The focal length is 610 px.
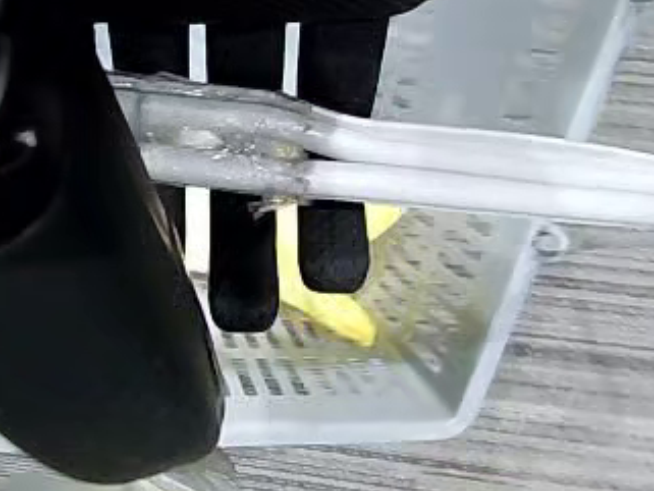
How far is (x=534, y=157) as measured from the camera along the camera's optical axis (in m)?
0.131

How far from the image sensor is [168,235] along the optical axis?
0.078 metres

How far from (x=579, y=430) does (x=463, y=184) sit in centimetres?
63.9

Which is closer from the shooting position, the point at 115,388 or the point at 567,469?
the point at 115,388

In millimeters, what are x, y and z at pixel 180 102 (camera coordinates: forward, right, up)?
(90, -22, 22)

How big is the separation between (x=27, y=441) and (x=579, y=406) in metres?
0.693

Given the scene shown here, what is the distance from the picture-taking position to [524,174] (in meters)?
0.130

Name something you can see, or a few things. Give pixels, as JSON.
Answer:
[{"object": "basket", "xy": [532, 90]}]

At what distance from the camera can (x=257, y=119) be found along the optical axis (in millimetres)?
95

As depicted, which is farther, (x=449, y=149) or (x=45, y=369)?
(x=449, y=149)

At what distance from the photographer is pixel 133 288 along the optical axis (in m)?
0.070

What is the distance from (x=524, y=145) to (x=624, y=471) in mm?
661

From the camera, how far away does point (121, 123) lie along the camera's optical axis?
67 millimetres

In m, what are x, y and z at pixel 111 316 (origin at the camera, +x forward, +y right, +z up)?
(0.069, -0.025, -0.008)

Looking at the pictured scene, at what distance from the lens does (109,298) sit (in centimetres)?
6.8

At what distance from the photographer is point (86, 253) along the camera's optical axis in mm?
62

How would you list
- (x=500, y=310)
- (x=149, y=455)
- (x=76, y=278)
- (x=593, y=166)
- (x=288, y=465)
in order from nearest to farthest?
1. (x=76, y=278)
2. (x=149, y=455)
3. (x=593, y=166)
4. (x=500, y=310)
5. (x=288, y=465)
